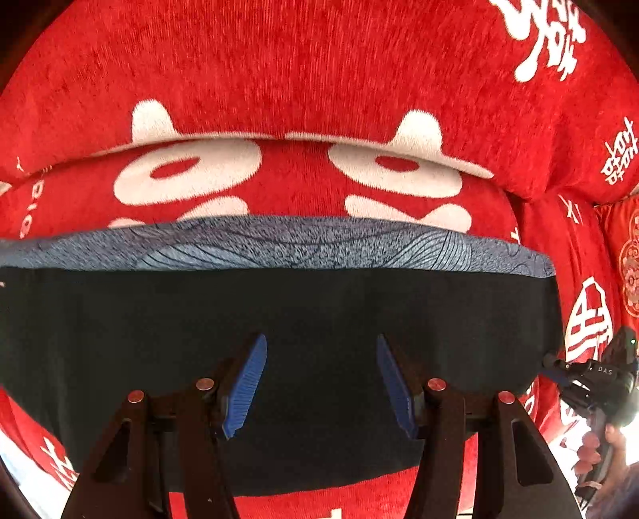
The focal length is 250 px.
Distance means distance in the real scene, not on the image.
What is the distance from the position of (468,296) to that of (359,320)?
0.111 meters

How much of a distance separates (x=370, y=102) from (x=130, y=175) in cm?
22.5

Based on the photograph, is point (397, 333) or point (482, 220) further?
point (482, 220)

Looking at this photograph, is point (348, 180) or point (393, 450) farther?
point (348, 180)

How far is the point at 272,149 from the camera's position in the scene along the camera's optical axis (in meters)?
0.195

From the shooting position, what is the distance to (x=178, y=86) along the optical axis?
4.96 inches

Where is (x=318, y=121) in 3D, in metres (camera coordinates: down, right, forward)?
(-0.120, -0.002, 0.172)

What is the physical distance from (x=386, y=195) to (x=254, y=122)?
128 mm

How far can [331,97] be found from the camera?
15.5cm

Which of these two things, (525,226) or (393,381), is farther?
(525,226)

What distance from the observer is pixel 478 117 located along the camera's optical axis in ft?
0.546

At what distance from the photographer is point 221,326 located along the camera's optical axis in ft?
0.482

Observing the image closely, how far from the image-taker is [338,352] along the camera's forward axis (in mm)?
155

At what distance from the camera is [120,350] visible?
12.9 cm

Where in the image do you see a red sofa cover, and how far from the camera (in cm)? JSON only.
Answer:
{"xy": [304, 72], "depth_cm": 13.7}

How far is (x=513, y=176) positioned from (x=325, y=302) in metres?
0.283

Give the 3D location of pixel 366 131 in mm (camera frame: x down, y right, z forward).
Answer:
(-118, 38, 181)

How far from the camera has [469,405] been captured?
6.6cm
